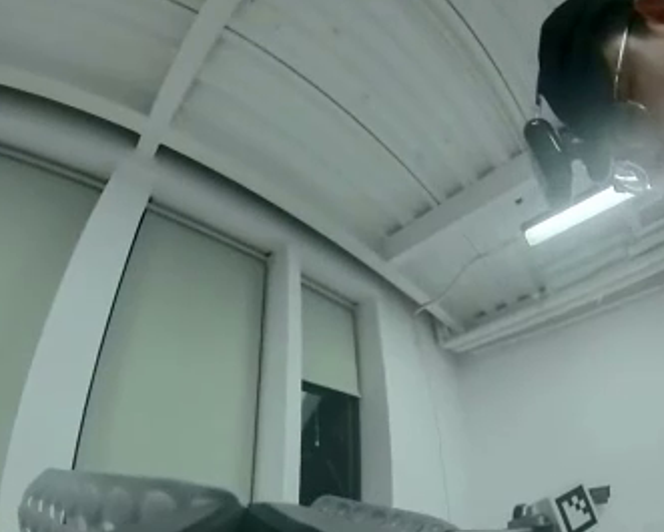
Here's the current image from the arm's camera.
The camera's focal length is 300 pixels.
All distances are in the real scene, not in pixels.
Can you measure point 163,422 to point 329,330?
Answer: Approximately 1.43 metres.
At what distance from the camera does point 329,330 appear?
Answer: Point 329,330 sits about 2.23 metres away.
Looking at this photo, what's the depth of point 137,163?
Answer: Roughly 1.58 metres from the viewpoint.
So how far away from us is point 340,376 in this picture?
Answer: About 2.06 metres from the camera.
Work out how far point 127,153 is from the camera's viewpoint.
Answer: It's roughly 1.56 metres from the lens.
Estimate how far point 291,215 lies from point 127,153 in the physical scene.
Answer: Close to 1.18 metres.
